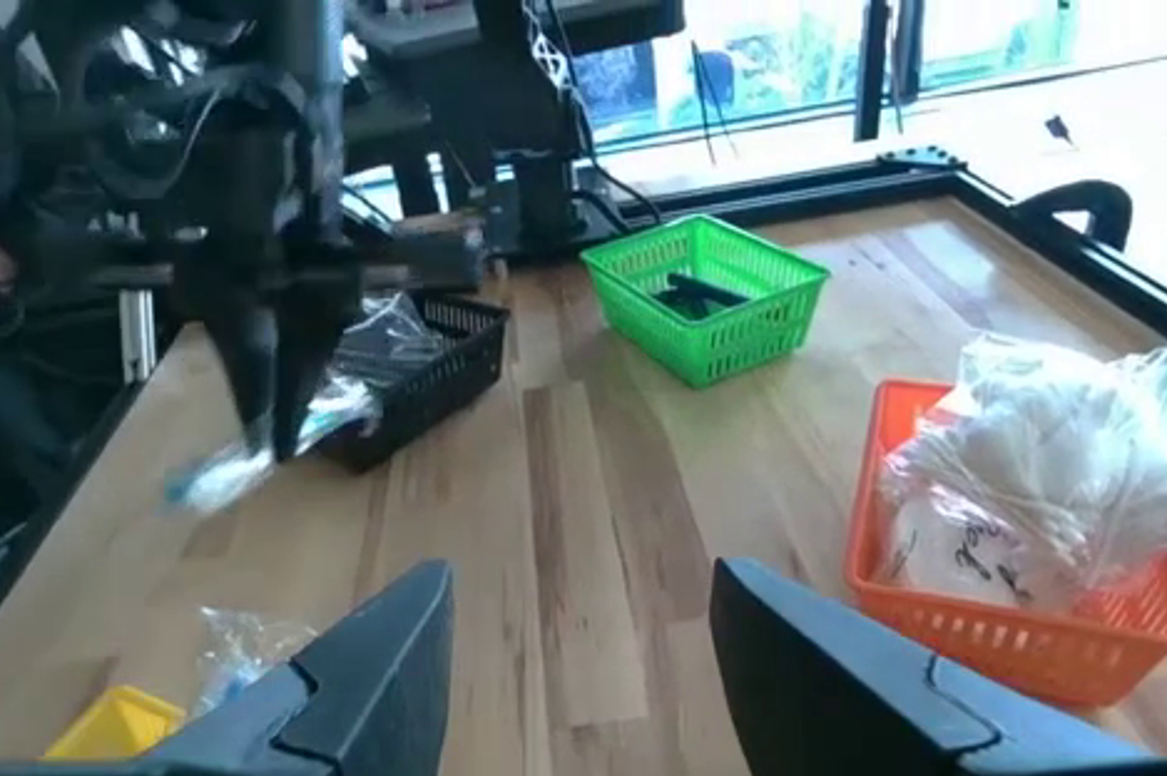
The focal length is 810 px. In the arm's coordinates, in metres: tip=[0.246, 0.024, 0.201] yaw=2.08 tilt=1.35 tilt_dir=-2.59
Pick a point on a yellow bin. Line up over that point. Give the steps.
Yellow bin: pixel (130, 720)
Going straight down, the gripper lands: below the picture
Offset right in the picture ≈ -0.195 m
Offset up in the picture ≈ 0.123 m
Picture right, in the arm's axes = (cos(yaw), sin(yaw)) = (cos(2.08), sin(2.08)) = (-0.487, 0.873)
Picture up, in the arm's axes = (-sin(yaw), cos(yaw)) = (-0.873, -0.487)
Move = offset right · picture right + offset up · picture up = -0.195 · (-0.487, 0.873) + 0.123 · (-0.873, -0.487) = (-0.012, -0.230) m
Goal = tip + move = (0.246, 0.024) + (-0.012, -0.230) = (0.234, -0.206) m
Length of the move = √((-0.012)² + (-0.230)²) = 0.230 m
Lined up before the move (within 0.02 m)? 0.230 ≥ 0.02, so no
